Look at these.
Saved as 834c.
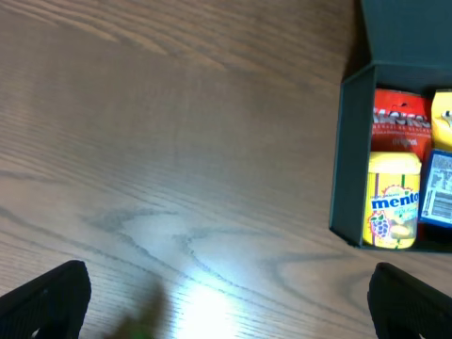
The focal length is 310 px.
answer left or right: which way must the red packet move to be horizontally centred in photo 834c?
left
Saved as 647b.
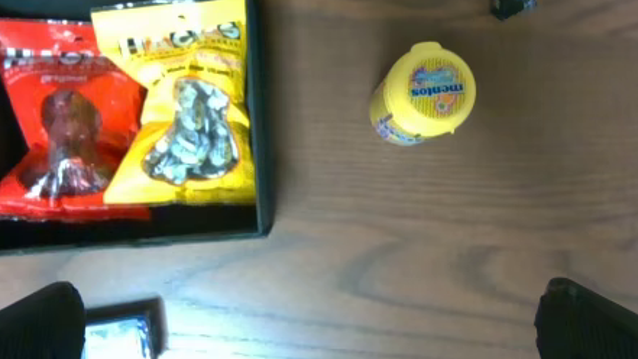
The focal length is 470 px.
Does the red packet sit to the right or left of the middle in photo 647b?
left
